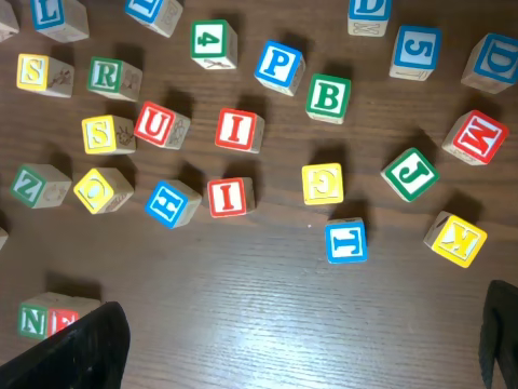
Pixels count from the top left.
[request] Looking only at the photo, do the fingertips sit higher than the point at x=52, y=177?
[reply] No.
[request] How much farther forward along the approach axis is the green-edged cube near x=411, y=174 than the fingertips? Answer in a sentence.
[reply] Along the tool axis, the green-edged cube near x=411, y=174 sits beyond the tool tip by 17.0cm.
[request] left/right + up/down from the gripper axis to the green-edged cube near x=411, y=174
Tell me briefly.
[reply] Shift 8.6cm to the right and 2.4cm down.
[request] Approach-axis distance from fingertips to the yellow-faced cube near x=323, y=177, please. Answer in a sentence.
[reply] The forward distance from the fingertips along the approach axis to the yellow-faced cube near x=323, y=177 is 17.8cm.
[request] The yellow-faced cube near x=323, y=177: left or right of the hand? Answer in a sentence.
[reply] The lateral correction needed for the yellow-faced cube near x=323, y=177 is to the right.
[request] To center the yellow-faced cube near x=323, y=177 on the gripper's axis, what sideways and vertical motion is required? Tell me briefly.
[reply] Shift 2.1cm to the right and 3.0cm down.
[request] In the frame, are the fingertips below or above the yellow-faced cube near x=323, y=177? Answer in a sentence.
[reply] In the frame, the fingertips are below the yellow-faced cube near x=323, y=177.
